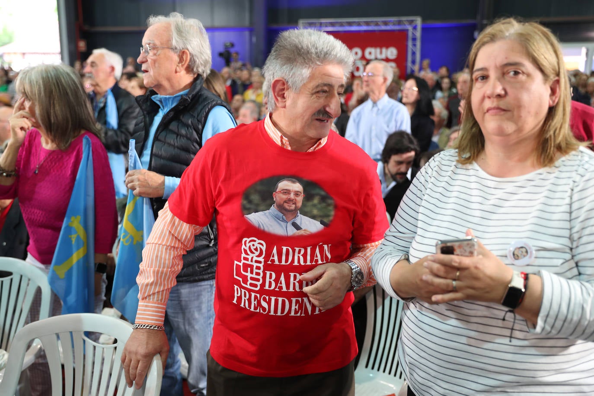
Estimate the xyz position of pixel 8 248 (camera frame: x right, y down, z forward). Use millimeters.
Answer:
(-1496, 263, 2439)

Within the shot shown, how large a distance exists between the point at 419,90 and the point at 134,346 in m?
4.02

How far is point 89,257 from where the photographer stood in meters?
2.07

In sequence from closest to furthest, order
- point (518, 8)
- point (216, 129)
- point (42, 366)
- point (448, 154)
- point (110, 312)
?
point (448, 154)
point (216, 129)
point (42, 366)
point (110, 312)
point (518, 8)

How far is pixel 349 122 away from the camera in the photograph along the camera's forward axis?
419cm

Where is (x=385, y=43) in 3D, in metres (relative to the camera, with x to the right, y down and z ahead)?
(2.27, -3.95, 12.02)

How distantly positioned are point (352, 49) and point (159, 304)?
38.7 feet

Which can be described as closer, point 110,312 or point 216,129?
point 216,129

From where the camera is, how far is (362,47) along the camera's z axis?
39.8 ft

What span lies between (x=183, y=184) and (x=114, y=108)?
2908 millimetres

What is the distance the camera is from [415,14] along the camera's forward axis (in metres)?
12.3

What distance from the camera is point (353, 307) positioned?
2.02 m

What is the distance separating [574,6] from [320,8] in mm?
6233

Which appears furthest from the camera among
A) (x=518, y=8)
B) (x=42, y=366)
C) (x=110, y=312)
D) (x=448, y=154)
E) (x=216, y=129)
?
(x=518, y=8)

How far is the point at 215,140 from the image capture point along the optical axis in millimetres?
1255

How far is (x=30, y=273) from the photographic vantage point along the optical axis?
6.52 ft

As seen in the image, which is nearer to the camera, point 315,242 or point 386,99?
point 315,242

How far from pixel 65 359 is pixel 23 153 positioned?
1110 mm

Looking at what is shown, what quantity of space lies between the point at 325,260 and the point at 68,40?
1381 centimetres

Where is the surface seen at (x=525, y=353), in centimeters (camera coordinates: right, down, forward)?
(46, 31, 94)

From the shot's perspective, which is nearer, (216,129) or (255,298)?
(255,298)

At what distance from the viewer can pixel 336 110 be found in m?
1.21

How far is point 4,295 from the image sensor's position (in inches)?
78.4
